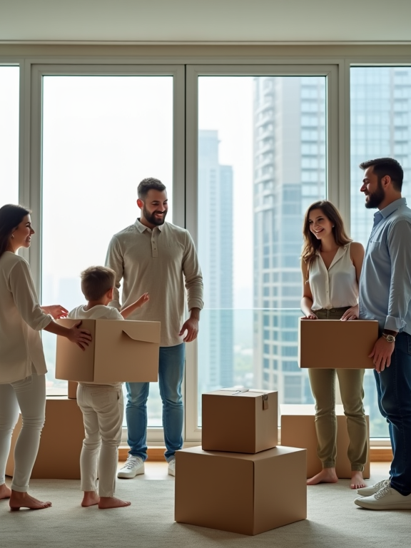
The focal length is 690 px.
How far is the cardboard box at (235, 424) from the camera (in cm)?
285.2
